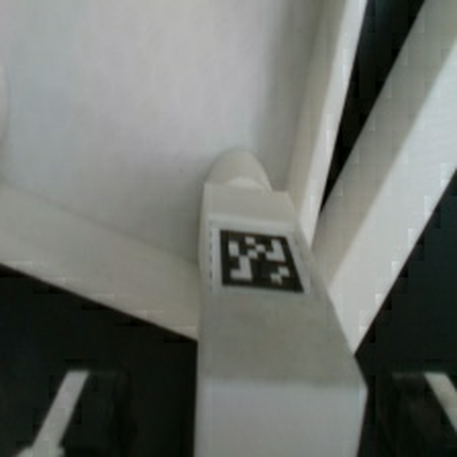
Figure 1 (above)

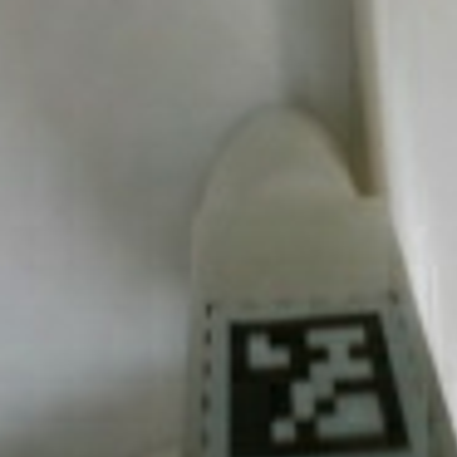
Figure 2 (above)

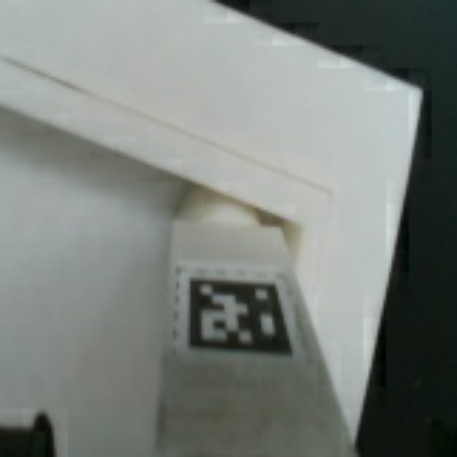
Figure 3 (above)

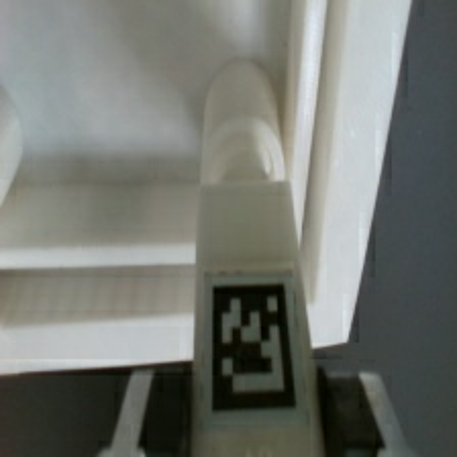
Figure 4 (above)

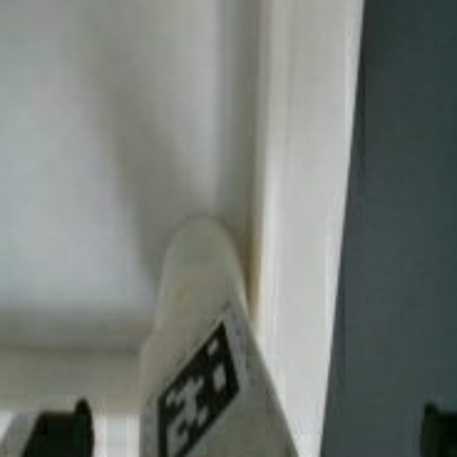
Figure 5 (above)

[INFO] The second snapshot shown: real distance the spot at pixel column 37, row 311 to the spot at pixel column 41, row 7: 3.4 centimetres.
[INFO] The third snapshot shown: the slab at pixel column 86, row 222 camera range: 15.0 centimetres.
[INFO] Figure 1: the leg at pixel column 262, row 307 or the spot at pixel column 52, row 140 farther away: The spot at pixel column 52, row 140.
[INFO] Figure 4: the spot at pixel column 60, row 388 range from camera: 22.5 centimetres.
